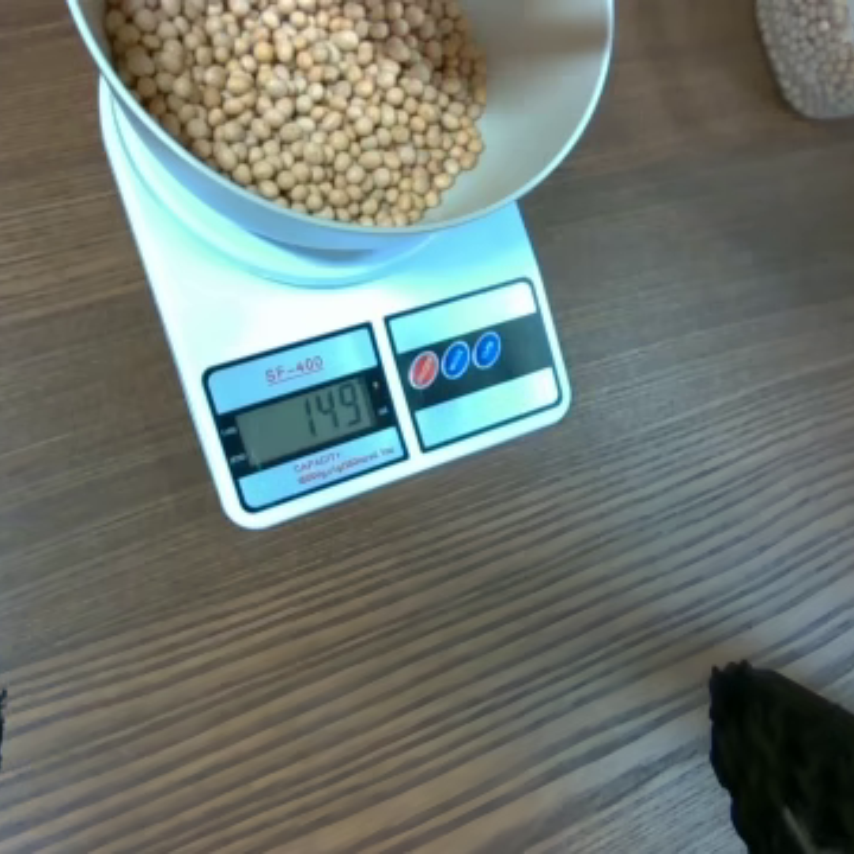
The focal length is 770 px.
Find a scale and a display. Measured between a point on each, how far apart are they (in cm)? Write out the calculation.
Scale: at (368, 359), depth: about 29.8 cm
Display: at (295, 425), depth: about 28.9 cm
Difference in the image plane: about 3.7 cm
Depth difference = 29.8 - 28.9 = 0.9 cm
Distance = sqrt(difference in the image plane^2 + depth difference^2) = sqrt(3.7^2 + 0.9^2) = 3.8 cm
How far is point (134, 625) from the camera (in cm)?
28.2
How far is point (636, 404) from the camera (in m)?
0.35
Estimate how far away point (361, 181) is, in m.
0.26
